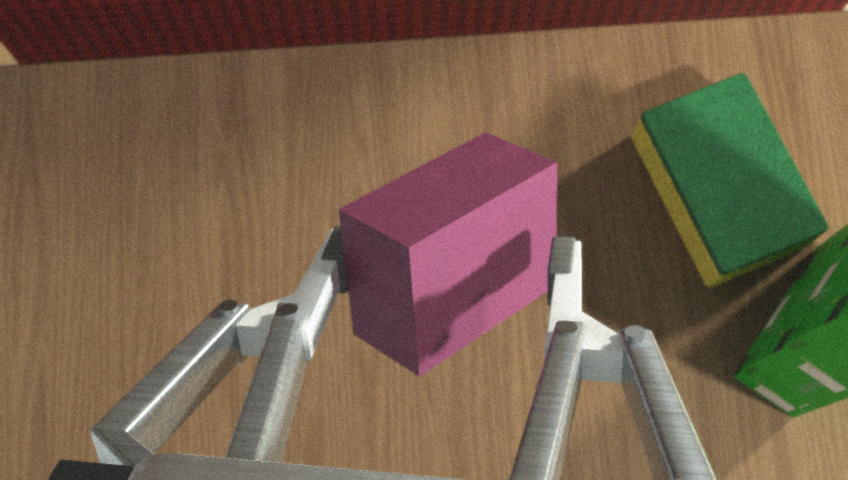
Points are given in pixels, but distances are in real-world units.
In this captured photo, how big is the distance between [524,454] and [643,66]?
1.586 ft

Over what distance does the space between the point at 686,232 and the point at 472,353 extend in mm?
139

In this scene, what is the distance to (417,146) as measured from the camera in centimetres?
64.9

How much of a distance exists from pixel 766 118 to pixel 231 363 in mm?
436

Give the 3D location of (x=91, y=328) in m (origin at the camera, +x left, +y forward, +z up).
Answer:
(0.187, 0.618, -0.050)

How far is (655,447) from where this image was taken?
0.222 meters

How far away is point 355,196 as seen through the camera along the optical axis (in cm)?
64.0

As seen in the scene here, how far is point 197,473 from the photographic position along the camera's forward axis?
0.194m

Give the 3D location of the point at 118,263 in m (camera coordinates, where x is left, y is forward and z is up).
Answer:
(0.174, 0.629, -0.013)

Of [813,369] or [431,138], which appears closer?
[813,369]

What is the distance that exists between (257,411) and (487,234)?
0.078 meters

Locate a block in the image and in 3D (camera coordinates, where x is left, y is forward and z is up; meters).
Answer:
(449, 249), at (-0.006, 0.269, -0.002)

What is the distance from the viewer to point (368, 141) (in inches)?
25.57

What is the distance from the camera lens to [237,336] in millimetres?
264

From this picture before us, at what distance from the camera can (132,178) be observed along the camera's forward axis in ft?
2.109

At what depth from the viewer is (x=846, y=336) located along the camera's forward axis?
1.539 ft

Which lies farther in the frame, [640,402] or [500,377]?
[500,377]

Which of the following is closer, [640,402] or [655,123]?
[640,402]
